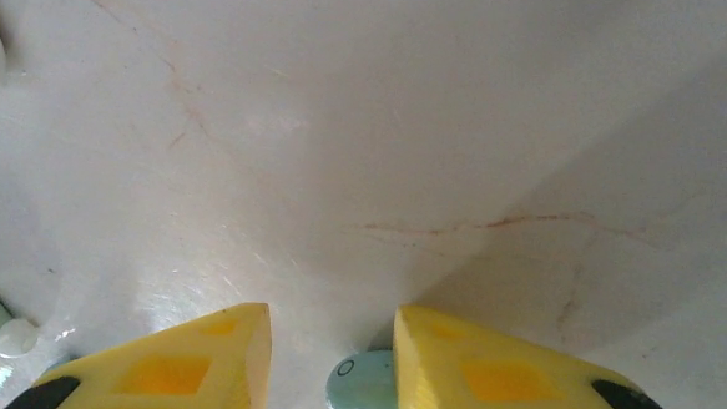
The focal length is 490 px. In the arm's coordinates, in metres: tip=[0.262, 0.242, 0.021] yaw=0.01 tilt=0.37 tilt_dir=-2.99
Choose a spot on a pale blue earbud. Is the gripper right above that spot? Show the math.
Pale blue earbud: at (363, 397)
Where the gripper would land: (346, 297)
Error right in the image ≈ 0.009 m
Error up in the image ≈ -0.006 m
Image right, in the arm's axes = (cos(yaw), sin(yaw)) = (cos(0.01), sin(0.01)) = (1.000, 0.010)
Image up, in the arm's axes = (-sin(yaw), cos(yaw)) = (-0.010, 1.000)
Move = error right * image right + error up * image up = 0.009 * (1.000, 0.010) + (-0.006) * (-0.010, 1.000) = (0.009, -0.006) m
New position = tip + move = (0.262, 0.242) + (0.009, -0.006) = (0.271, 0.236) m
Length of the move = sqrt(0.009^2 + (-0.006)^2) = 0.011 m
Lined up (within 0.02 m)? 0.011 < 0.02, so yes
